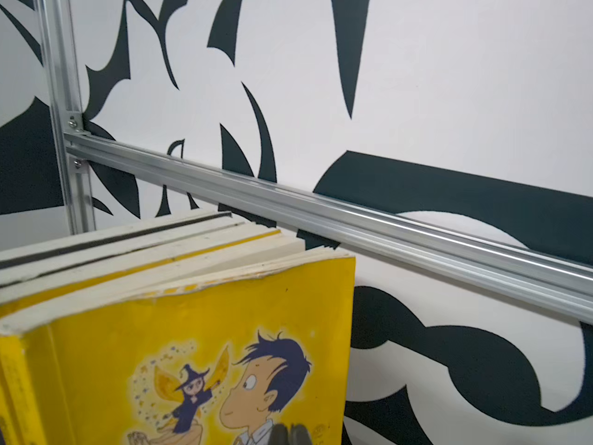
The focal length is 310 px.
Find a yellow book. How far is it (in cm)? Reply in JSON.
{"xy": [161, 373], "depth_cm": 12.6}
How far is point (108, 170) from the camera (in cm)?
51.5
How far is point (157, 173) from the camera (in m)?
0.418
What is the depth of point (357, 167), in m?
0.301
